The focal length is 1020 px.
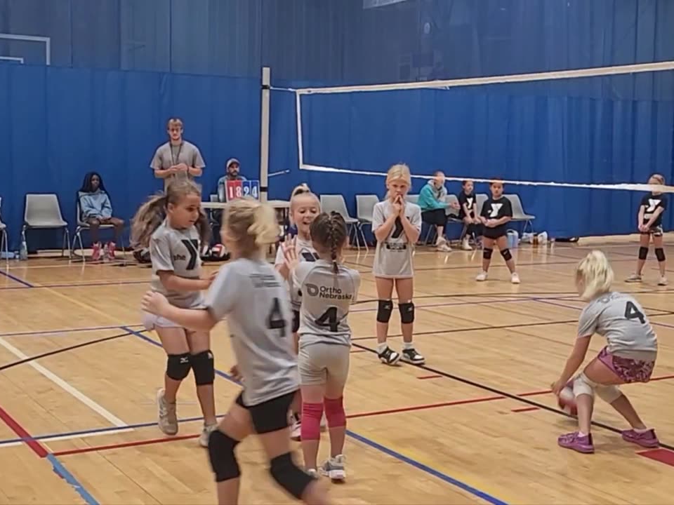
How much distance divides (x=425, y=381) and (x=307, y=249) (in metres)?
2.04

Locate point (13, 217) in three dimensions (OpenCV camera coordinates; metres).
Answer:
(-4.46, -0.49, 14.15)

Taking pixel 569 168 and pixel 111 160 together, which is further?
pixel 569 168

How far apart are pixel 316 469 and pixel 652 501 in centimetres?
147

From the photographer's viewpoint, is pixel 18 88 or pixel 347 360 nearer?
pixel 347 360

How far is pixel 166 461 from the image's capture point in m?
4.84

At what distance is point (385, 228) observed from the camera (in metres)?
6.78

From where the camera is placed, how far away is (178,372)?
16.4 ft

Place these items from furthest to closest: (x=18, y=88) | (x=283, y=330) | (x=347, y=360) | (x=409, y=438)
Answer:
(x=18, y=88) → (x=409, y=438) → (x=347, y=360) → (x=283, y=330)

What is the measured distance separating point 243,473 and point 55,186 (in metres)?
10.5

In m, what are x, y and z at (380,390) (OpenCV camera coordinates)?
(0.28, 0.88, 6.44)

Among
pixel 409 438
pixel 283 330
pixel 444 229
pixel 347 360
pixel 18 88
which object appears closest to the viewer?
pixel 283 330

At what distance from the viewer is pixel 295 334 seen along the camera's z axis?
5.24 meters

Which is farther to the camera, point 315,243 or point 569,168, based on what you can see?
point 569,168

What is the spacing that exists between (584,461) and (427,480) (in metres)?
0.87

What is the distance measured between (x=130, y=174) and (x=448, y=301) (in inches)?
245

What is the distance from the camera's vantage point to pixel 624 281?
41.4ft

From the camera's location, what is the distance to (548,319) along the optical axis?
950 cm

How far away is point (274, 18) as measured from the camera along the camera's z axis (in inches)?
690

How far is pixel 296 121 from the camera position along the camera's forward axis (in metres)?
16.1

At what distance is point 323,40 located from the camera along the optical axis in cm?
1806

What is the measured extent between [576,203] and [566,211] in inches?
11.9

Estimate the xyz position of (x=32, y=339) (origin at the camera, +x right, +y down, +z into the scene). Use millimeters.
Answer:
(-2378, 683, 8010)
